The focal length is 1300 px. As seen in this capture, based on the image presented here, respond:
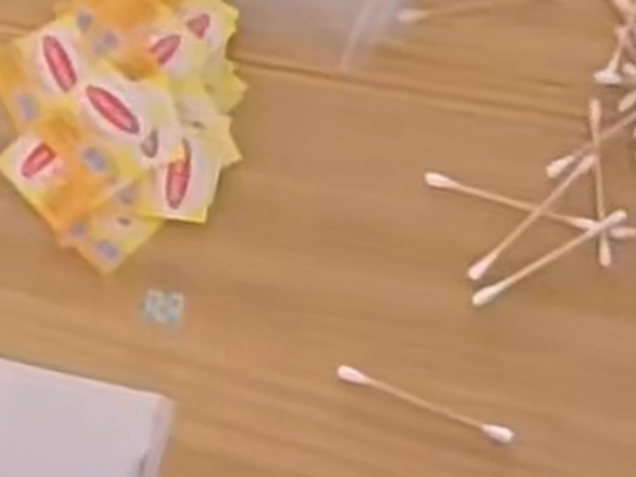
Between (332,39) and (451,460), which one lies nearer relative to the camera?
(451,460)

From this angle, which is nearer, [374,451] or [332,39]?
[374,451]

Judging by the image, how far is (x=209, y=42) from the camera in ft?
1.763

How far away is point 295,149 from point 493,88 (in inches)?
3.36

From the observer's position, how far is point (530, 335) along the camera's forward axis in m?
0.504

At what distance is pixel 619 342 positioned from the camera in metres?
0.504

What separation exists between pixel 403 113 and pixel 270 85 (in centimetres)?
5.6

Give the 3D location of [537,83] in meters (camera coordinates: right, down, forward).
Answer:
(0.089, -0.063, 0.539)

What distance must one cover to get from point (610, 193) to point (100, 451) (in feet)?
0.731

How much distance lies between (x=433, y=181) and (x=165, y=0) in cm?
13.4

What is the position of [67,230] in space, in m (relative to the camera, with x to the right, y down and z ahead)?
(-0.100, -0.003, 0.517)

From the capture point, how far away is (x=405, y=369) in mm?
501

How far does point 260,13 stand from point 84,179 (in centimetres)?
10.2

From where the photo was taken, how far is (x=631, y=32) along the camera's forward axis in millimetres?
542

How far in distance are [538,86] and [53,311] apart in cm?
21.6

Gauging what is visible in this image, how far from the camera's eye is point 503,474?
487 millimetres

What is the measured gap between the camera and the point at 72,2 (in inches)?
21.76

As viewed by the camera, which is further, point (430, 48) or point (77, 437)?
point (430, 48)

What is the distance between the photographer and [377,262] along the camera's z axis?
51.5cm

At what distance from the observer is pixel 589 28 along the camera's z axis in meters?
0.547

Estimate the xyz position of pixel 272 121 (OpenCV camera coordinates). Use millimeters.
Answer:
(-19, -47, 531)
